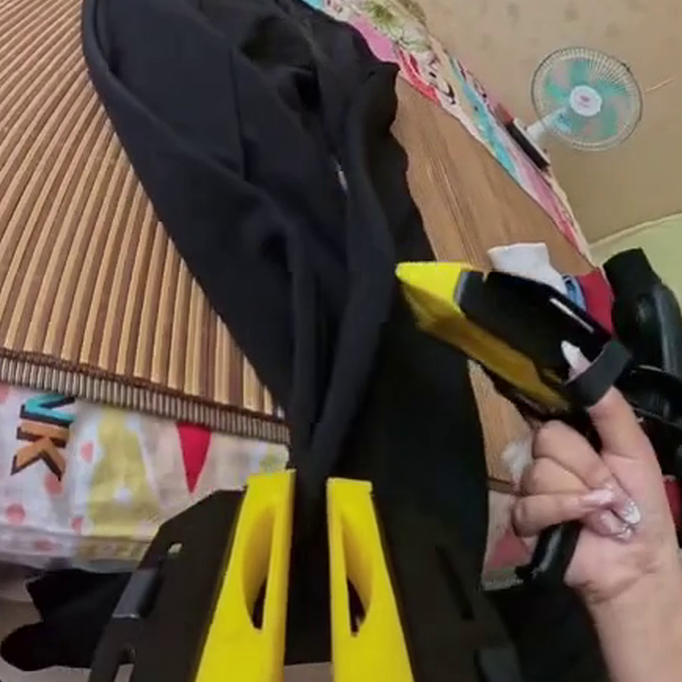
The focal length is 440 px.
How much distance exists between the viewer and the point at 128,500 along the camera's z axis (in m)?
0.202

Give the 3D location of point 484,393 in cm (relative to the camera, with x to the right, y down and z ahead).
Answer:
(15.1, 5.0, 45.6)

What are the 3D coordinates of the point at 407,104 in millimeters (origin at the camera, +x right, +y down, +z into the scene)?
(130, -475, 849)

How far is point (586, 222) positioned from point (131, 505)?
268.8 cm

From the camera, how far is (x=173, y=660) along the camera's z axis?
0.058 meters

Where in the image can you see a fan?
(585, 96)

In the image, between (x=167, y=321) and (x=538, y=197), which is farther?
(x=538, y=197)

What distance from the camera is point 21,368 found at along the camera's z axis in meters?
0.179

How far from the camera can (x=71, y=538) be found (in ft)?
0.604

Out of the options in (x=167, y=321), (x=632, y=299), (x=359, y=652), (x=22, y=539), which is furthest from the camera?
(x=632, y=299)

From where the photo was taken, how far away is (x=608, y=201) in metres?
2.184

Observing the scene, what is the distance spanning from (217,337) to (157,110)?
0.613 ft

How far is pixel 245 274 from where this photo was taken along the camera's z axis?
27.2 centimetres

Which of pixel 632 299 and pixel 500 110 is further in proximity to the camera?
pixel 500 110

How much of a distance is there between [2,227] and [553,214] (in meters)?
1.477

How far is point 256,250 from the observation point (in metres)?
0.279

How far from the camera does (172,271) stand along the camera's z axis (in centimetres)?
26.6

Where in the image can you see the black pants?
(263,143)

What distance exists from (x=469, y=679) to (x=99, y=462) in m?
0.201
